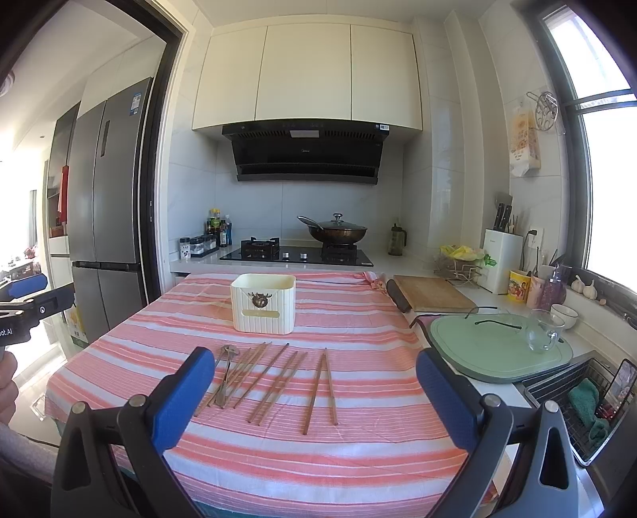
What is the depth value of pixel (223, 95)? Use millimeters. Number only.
1014
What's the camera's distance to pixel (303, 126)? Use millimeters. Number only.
1073
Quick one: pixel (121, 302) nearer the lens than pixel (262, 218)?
Yes
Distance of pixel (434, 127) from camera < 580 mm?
No
